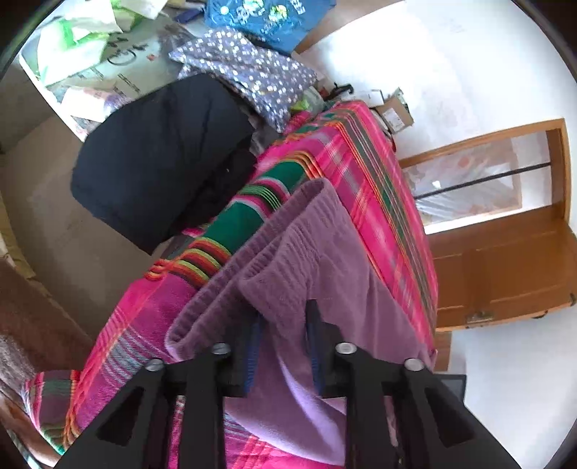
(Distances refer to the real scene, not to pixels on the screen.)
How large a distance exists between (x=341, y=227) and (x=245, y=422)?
5.81 inches

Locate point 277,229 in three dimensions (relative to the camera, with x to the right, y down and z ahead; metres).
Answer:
(-0.007, -0.011, 0.149)

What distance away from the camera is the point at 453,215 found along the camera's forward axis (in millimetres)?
1591

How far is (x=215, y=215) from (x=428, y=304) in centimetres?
61.0

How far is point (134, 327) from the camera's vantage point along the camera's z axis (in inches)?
3.46

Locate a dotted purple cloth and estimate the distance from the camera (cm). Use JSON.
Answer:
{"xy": [248, 71], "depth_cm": 26.0}

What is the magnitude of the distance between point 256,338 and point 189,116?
0.835ft

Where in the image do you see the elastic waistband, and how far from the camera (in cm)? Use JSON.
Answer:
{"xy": [285, 252], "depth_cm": 12.1}

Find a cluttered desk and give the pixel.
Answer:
[91, 53]

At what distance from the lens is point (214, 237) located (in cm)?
13.2

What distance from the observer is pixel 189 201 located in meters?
0.23

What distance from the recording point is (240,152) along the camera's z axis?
11.10 inches

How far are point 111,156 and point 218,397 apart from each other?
0.23 m

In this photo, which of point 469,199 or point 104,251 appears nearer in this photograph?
point 104,251

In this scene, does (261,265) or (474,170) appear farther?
(474,170)

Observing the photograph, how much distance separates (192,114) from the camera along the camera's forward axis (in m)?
0.22

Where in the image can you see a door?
[504,260]

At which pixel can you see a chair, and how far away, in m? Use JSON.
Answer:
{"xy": [162, 151], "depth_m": 0.197}

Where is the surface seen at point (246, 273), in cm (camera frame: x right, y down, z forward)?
(-2.2, 1.4, 11.7)

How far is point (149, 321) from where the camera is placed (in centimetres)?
9.3

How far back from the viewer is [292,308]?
11.2cm

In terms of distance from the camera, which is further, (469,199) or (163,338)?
(469,199)
